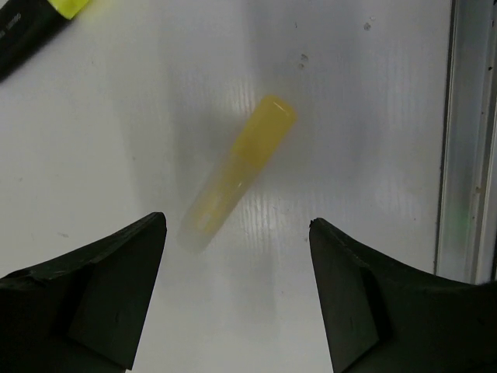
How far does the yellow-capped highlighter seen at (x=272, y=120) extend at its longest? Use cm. 12.3 centimeters.
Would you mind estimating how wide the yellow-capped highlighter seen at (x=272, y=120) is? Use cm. 2.3 centimeters.
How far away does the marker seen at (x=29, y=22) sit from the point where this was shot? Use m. 0.173 meters.
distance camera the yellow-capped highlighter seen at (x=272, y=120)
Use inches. 7.5 inches.
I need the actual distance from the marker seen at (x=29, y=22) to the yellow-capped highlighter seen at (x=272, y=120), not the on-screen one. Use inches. 5.9 inches.
